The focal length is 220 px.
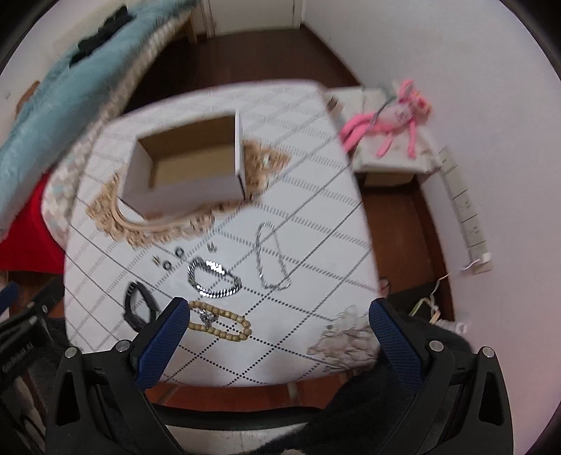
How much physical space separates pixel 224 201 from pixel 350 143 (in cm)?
52.4

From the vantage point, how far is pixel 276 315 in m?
0.264

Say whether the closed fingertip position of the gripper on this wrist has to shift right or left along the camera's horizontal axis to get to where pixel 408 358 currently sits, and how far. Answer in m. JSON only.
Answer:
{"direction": "right", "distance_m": 0.051}

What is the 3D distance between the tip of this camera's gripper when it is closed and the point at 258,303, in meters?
0.150

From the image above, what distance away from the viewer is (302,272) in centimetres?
28.0

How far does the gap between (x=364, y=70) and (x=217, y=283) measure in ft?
4.111

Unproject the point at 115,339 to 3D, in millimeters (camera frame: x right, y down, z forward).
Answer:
(-261, 163, 242)

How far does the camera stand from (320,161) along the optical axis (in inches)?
13.07

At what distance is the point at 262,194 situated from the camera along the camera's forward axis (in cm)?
31.3

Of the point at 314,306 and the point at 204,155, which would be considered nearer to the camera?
the point at 314,306

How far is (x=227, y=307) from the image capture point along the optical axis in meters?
0.266

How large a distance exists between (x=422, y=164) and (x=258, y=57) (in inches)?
51.83

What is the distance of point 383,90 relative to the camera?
2.269 ft

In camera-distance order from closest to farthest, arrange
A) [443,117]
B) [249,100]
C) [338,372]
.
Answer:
[338,372], [249,100], [443,117]

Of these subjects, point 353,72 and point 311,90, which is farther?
point 353,72

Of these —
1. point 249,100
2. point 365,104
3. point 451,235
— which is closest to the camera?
point 249,100

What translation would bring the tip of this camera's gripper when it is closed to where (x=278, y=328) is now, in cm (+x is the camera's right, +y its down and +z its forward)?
(-0.1, 7.9, 13.0)

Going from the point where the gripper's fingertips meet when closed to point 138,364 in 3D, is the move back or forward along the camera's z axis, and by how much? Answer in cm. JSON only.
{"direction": "back", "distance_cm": 7.3}

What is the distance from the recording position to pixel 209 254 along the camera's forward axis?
287mm

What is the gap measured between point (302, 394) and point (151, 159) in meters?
0.807

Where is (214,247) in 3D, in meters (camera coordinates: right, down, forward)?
(-0.089, 0.013, 0.289)

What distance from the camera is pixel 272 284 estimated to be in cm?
27.6

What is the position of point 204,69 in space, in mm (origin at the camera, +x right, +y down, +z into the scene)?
(-517, -1182, 1103)

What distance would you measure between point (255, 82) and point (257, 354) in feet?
4.366

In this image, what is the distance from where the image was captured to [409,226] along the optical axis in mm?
765

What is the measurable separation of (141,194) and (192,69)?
151.0 cm
